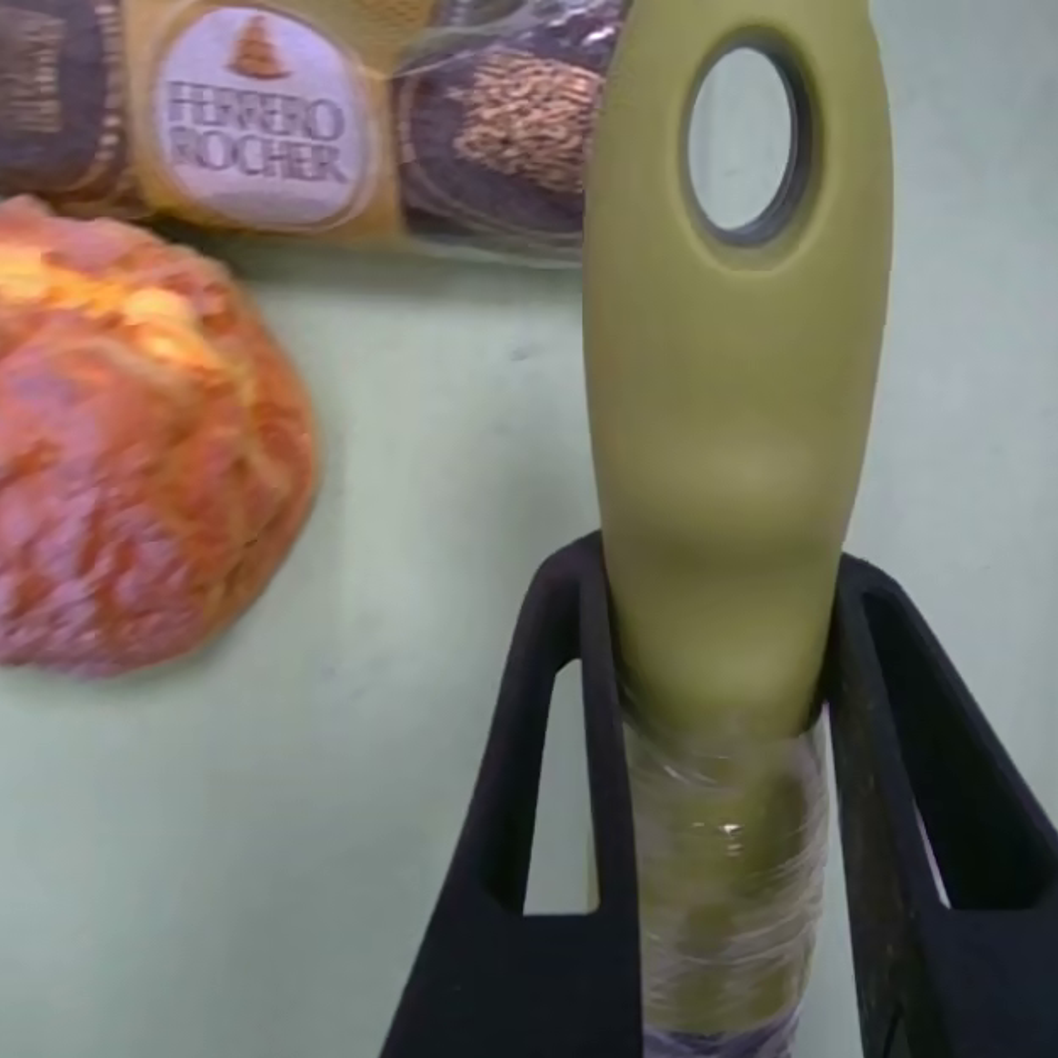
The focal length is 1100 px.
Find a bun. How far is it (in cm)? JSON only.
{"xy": [53, 439], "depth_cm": 15.1}
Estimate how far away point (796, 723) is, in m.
0.13
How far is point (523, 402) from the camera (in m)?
0.20
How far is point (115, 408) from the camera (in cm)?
15.4
